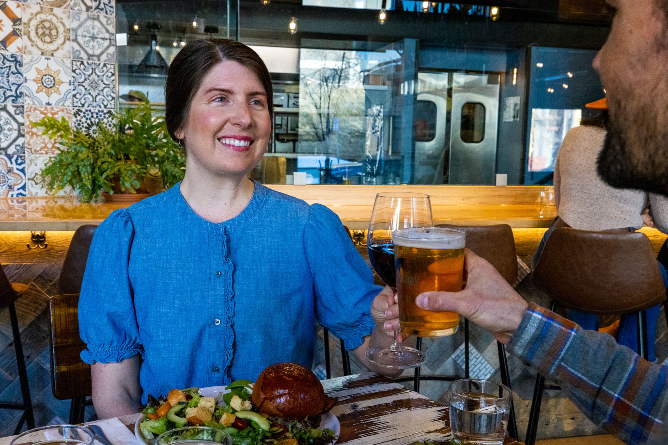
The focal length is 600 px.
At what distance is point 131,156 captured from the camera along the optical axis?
3.09 metres

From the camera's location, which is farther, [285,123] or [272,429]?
[285,123]

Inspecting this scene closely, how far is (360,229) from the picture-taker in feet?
9.32

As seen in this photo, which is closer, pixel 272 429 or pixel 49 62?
pixel 272 429

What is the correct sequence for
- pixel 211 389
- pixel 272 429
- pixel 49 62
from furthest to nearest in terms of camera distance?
1. pixel 49 62
2. pixel 211 389
3. pixel 272 429

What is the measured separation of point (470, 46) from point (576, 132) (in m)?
2.58

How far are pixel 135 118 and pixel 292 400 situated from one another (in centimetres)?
265

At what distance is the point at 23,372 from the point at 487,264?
7.22ft

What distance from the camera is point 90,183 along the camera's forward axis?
297cm

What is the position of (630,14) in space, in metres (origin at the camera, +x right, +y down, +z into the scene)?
(0.31, -0.22, 0.64)

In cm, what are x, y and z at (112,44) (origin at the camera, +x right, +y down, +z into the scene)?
(-138, -111, 375)

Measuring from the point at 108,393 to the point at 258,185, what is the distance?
626 millimetres

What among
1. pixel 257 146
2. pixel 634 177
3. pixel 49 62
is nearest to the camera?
pixel 634 177

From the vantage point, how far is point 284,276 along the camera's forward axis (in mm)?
1497

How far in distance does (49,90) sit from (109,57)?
42 cm

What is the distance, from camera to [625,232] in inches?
105

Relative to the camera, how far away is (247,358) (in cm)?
145

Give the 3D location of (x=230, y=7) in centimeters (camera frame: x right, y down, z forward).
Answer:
(-83, -174, 488)

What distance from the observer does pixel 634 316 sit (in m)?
2.74

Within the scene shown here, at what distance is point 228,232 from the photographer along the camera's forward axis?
4.87ft

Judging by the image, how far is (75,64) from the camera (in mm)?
3645

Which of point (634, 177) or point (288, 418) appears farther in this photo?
point (288, 418)

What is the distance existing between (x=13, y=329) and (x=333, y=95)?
306 centimetres
